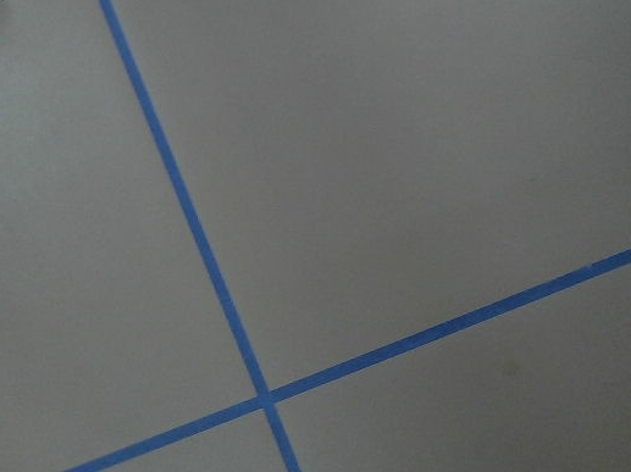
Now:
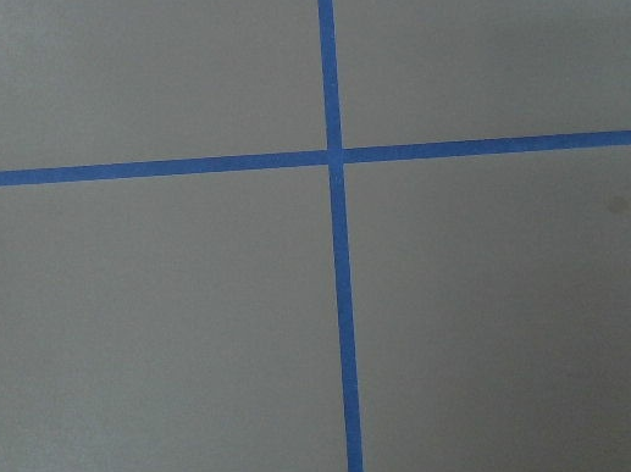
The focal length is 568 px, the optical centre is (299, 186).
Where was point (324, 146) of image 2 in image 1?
[254, 395]
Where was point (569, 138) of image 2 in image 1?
[450, 324]
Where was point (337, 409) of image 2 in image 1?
out of view
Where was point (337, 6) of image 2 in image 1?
[227, 274]
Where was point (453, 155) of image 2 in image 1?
[360, 369]
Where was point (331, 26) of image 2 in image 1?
[227, 291]
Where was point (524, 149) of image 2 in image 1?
[416, 345]
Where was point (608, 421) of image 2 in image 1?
out of view
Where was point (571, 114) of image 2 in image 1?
[445, 302]
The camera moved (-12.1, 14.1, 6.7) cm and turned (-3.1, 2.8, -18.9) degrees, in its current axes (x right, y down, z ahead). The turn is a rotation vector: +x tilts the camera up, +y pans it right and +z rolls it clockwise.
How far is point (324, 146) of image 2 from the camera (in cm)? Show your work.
Same point in image 1: (254, 395)
Lens distortion: small
Without the rotation = (254, 395) rotated by (3.1, -2.8, 18.9) degrees = (168, 333)
Disparity in y = 333 − 146 = 187 px
Pixels from centre = 333 − 186 = 147 px
Depth = (focal length × move down − pixels from centre × move ahead) ÷ disparity = (568 × 14.1 − 147 × 6.7) ÷ 187 = (8008.8 − 984.9) ÷ 187 = 7023.9 ÷ 187 = 37.6 cm
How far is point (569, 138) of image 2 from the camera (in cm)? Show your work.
Same point in image 1: (450, 324)
Lens distortion: small
Without the rotation = (450, 324) rotated by (3.1, -2.8, 18.9) degrees = (373, 327)
Disparity in x = 373 − 569 = -196 px
Pixels from centre = 373 − 299 = 74 px
Depth = (focal length × move right − pixels from centre × move ahead) ÷ disparity = (568 × (-12.1) − 74 × 6.7) ÷ (-196) = (-6872.8 − 495.8) ÷ (-196) = -7368.6 ÷ (-196) = 37.6 cm
